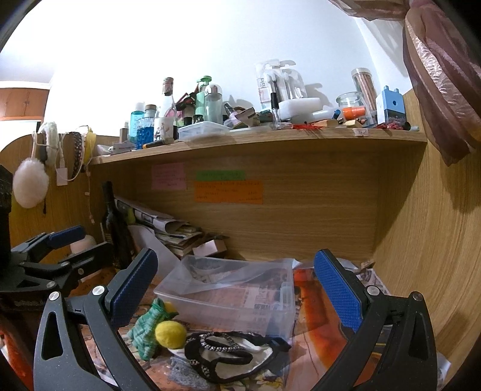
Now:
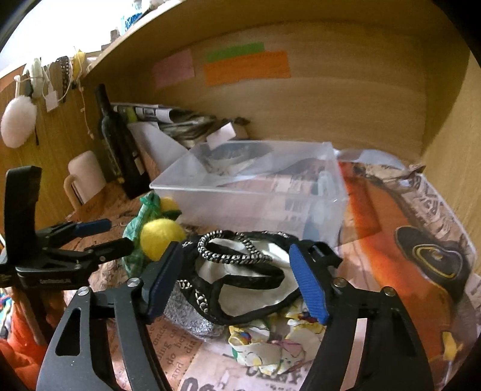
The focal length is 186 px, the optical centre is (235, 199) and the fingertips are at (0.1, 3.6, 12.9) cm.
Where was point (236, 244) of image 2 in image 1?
[222, 340]
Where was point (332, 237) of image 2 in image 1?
[287, 332]
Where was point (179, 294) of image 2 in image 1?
[185, 367]
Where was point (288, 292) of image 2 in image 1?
[256, 366]
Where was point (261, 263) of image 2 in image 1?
[239, 351]
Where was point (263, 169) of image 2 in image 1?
[237, 279]
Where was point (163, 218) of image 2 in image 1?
[171, 320]
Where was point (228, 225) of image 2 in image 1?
[212, 323]
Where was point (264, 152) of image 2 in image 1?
[238, 267]
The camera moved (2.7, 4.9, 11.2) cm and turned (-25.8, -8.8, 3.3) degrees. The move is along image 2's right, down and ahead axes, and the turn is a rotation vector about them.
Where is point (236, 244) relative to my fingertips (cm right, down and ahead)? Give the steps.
Match in image 1: (222, 340)
Lens distortion: too large to triangulate
Depth ≈ 16.1 cm
Right of the camera = (x - centre x) × depth / focal length = (236 - 235) × 16.1 / 186 = 0.1 cm
Down from the camera = (y - centre y) × depth / focal length = (244 - 199) × 16.1 / 186 = 3.9 cm
From the fingertips = (right, down, depth) - fingertips = (0.1, 3.9, 16.1) - (0.1, 3.6, 12.9) = (0.0, 0.3, 3.2) cm
Between the fingers? no
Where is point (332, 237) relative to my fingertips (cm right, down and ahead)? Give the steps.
Match in image 1: (287, 332)
Lens distortion: too large to triangulate
Depth ≈ 19.9 cm
Right of the camera ≈ 11.7 cm
Down from the camera ≈ 4.5 cm
From the fingertips = (right, down, depth) - fingertips = (11.7, 4.5, 19.9) - (0.1, 3.6, 12.9) = (11.6, 0.9, 7.0) cm
Between the fingers? no
